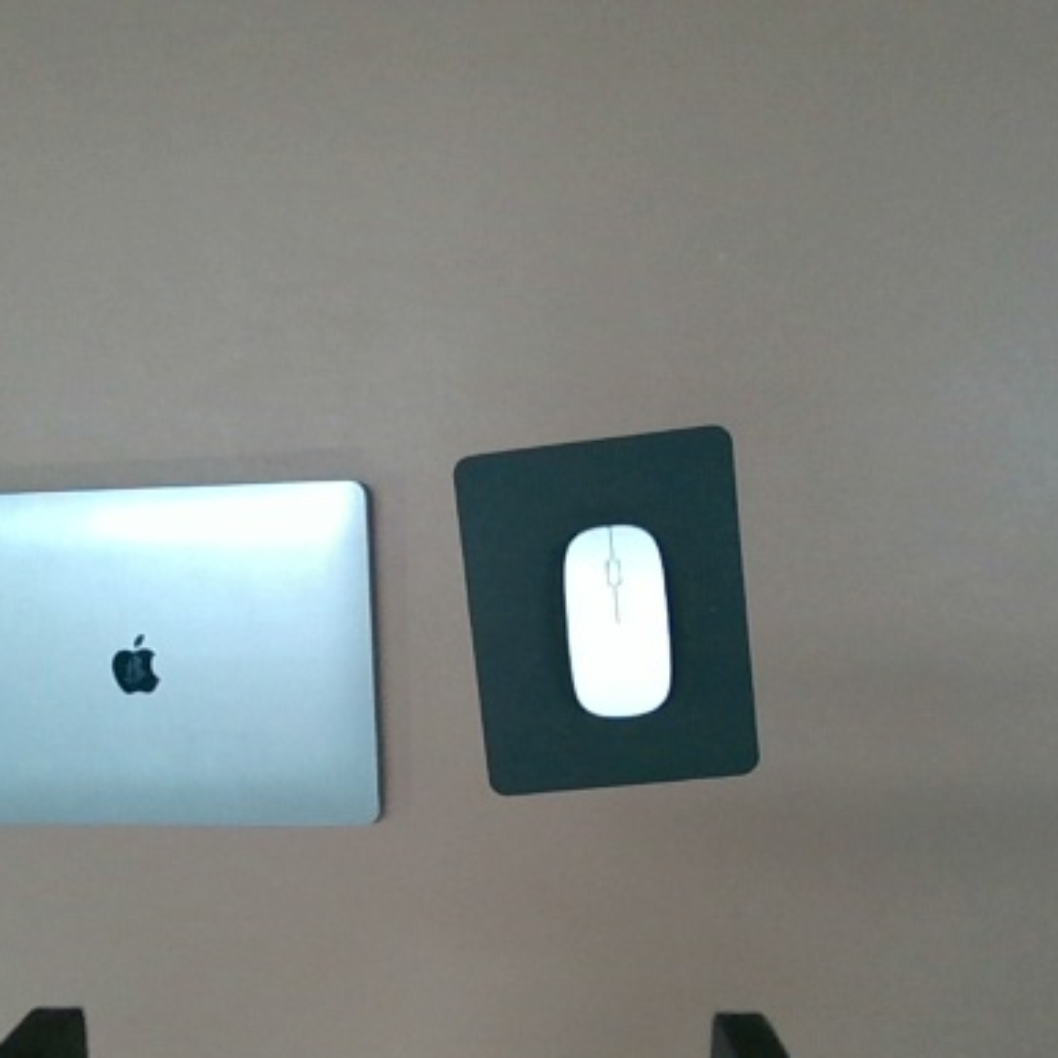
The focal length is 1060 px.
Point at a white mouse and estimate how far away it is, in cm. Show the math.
Position in the image: (616, 602)
Opposite edges: (610, 525), (623, 716)
Size in the image = √((623 - 610)² + (716 - 525)²) = 191 px
Actual size ≈ 11.4 cm
Distance from the camera = focal length · actual size / size in the image = 1060 · 11.4 / 191 = 63.3 cm
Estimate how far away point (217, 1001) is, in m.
0.693
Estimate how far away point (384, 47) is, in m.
0.606
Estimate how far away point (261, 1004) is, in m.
0.690
